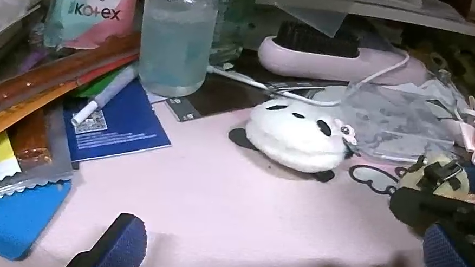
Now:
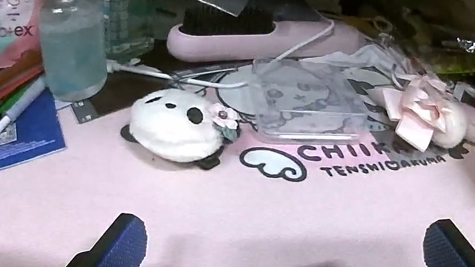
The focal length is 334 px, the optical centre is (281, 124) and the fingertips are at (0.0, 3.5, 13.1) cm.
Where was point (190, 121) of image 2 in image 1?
[323, 132]
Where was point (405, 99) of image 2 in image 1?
out of view
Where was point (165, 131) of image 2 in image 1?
[300, 140]
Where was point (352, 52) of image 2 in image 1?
[420, 84]
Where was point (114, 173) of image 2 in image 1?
[233, 176]
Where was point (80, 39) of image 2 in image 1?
[194, 32]
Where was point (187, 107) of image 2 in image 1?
[315, 119]
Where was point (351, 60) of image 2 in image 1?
[419, 92]
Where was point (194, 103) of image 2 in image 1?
[321, 116]
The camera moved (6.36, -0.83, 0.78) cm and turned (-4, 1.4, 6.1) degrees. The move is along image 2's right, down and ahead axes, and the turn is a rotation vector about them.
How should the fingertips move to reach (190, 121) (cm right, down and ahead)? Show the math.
Same point in image 1: (323, 132)
Lens distortion: small
Corrected for the turn = (323, 132) rotated by (4, -1.4, -6.1) degrees = (314, 105)
Disparity in x = 314 − 190 = 124 px
Pixels from centre = 314 − 281 = 33 px
Depth = (focal length × move right − pixels from centre × move ahead) ÷ disparity = (334 × 6.36 − 33 × 0.78) ÷ 124 = (2124.24 − 25.74) ÷ 124 = 2098.5 ÷ 124 = 16.9 cm
Right of the camera = (x − centre x) × depth ÷ focal length = (190 − 281) × 16.9 ÷ 334 = -4.6 cm
Down from the camera = (y − centre y) × depth ÷ focal length = (121 − 124) × 16.9 ÷ 334 = -0.2 cm
Offset = (right, down, depth) − fingertips = (-4.6, -0.2, 16.9) − (0.0, 3.5, 13.1) = (-4.6, -3.7, 3.8) cm
Between the fingers? no
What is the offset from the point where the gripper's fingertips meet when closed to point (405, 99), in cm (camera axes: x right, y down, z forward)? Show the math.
Same point in image 1: out of view, so can't triangulate
Depth by eye ≈ 23.3 cm
Right of the camera ≈ 9.1 cm
Down from the camera ≈ -1.8 cm
Offset = (right, down, depth) − fingertips = (9.1, -1.8, 23.3) − (0.0, 3.5, 13.1) = (9.1, -5.3, 10.2) cm
Between the fingers? no
